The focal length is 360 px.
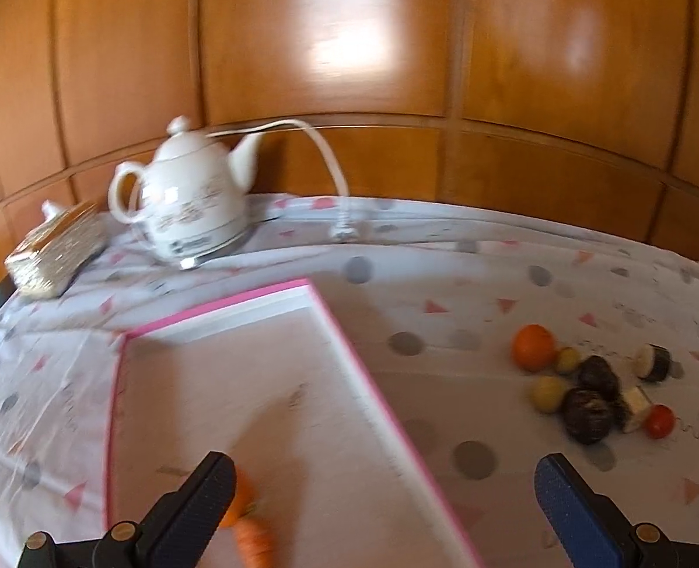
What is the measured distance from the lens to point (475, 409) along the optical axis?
0.238m

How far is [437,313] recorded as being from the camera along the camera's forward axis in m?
0.339

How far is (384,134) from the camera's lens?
19.44 inches

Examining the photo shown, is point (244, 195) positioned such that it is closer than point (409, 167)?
Yes

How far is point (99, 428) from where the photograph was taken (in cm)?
23.1

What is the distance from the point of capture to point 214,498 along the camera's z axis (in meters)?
0.084

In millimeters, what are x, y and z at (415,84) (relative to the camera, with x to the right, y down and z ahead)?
(83, -287, 448)

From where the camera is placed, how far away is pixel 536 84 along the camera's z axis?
40.5cm

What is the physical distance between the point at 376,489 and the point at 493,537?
77mm

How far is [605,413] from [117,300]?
1.725 ft

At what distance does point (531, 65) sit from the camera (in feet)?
1.285

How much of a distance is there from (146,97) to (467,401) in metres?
0.668

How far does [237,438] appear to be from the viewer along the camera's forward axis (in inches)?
8.75

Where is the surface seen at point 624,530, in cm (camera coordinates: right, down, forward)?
(6.2, 5.3, 4.8)

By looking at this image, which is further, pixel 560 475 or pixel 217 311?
pixel 217 311

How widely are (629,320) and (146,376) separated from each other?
52.3cm

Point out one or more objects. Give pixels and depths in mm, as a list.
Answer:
- pink tray [320,409]: 241 mm
- carrot [258,556]: 139 mm

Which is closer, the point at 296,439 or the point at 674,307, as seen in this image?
the point at 296,439
